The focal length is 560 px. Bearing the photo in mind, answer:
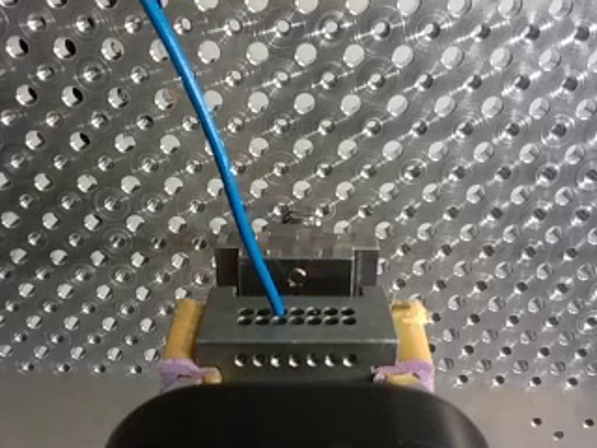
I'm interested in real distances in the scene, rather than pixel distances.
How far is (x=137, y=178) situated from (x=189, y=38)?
0.068m

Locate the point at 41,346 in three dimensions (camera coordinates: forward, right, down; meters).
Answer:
(0.302, -0.139, 0.066)

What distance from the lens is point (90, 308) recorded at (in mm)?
293

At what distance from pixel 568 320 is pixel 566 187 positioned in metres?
0.075

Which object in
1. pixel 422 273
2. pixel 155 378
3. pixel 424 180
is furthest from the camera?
pixel 155 378

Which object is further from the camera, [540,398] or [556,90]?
[540,398]

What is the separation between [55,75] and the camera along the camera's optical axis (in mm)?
238

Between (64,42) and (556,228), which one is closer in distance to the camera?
(64,42)

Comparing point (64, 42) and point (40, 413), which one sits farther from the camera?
point (40, 413)

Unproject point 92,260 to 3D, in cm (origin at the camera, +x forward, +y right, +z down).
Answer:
(27.8, -10.2, 1.8)

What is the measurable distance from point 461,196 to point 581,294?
0.084 meters

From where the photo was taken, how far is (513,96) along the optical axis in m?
0.241

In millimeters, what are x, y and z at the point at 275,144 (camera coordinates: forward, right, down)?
(249, -10, -35)

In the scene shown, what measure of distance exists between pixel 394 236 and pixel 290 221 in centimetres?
5.1

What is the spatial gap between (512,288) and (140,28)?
0.689ft

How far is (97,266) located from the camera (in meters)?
0.279

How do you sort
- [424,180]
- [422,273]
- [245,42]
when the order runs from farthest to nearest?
[422,273]
[424,180]
[245,42]

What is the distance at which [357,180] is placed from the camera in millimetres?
257

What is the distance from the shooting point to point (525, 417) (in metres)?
0.317

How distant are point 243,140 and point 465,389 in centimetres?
18.1

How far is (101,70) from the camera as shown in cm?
23.7

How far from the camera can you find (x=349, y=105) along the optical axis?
0.242 metres

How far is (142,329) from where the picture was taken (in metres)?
0.294
